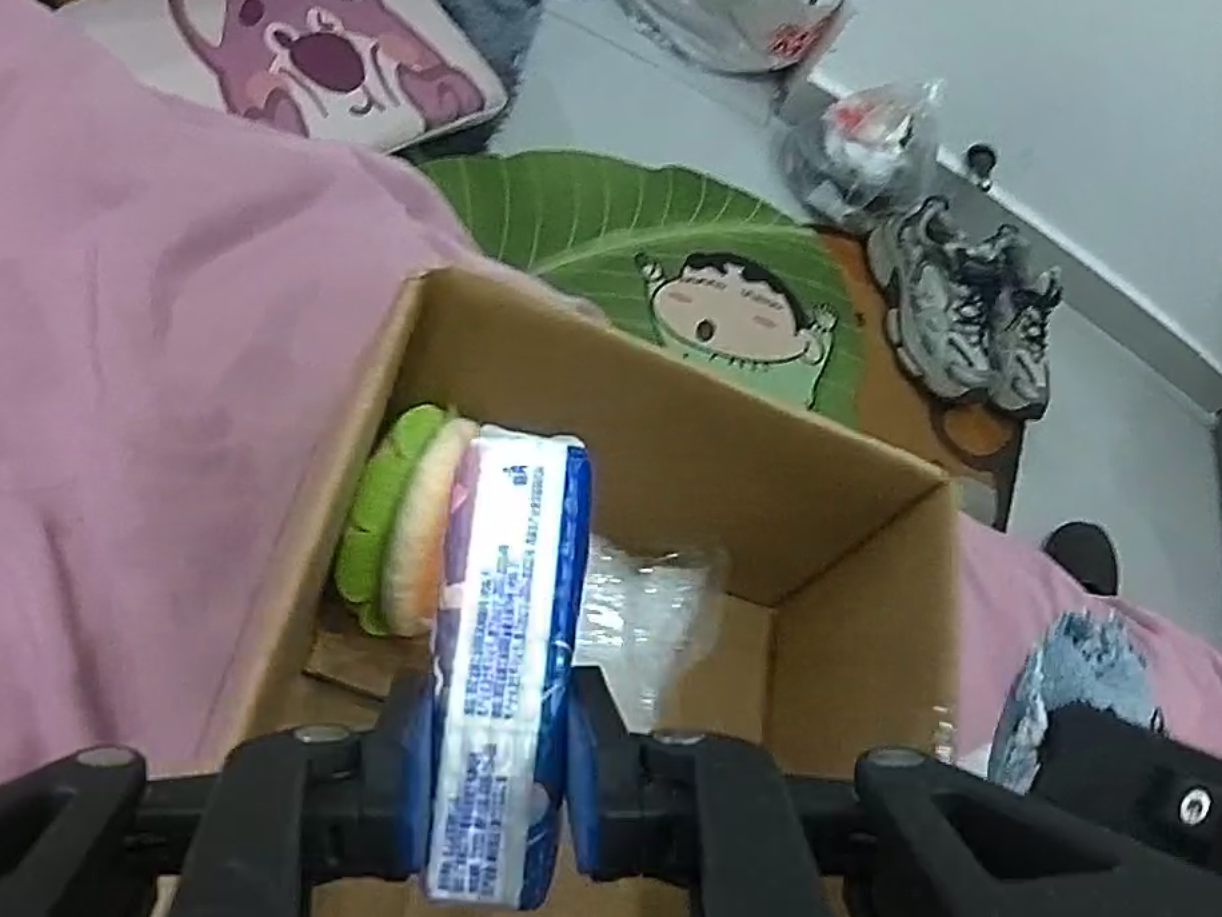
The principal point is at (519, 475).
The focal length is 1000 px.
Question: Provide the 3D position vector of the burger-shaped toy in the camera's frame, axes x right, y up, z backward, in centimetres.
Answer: (-2.5, -2.1, -24.7)

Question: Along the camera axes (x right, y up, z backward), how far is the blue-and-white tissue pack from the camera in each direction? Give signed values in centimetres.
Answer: (0.0, -2.4, -13.1)

